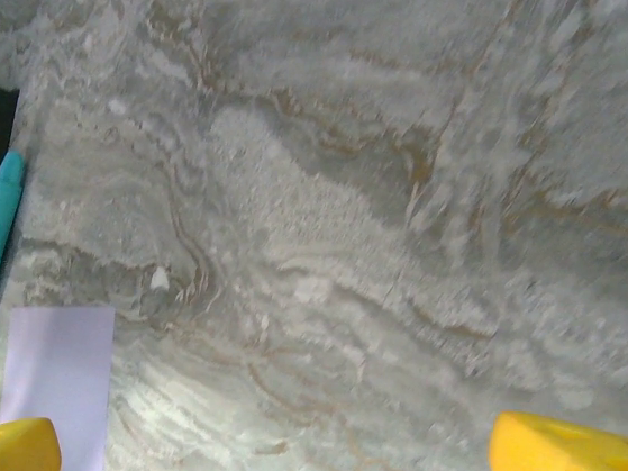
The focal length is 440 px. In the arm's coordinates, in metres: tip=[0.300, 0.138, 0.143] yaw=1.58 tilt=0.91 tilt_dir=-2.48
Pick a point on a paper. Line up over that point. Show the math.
Paper: pixel (57, 371)
Going straight down, the gripper lands at: (453, 401)
Offset right in the image ≈ -0.347 m
Offset up in the image ≈ 0.019 m
Image right, in the arm's axes = (cos(yaw), sin(yaw)) = (cos(1.58), sin(1.58)) = (-0.009, 1.000)
Image up, in the arm's axes = (-sin(yaw), cos(yaw)) = (-1.000, -0.009)
Move = offset right * image right + offset up * image up = -0.347 * (-0.009, 1.000) + 0.019 * (-1.000, -0.009) = (-0.016, -0.347) m
Target = tip + move = (0.300, 0.138) + (-0.016, -0.347) = (0.284, -0.209) m
Length of the move = sqrt((-0.016)^2 + (-0.347)^2) = 0.347 m
Lined up to begin with (within 0.02 m)? 0.347 >= 0.02, so no
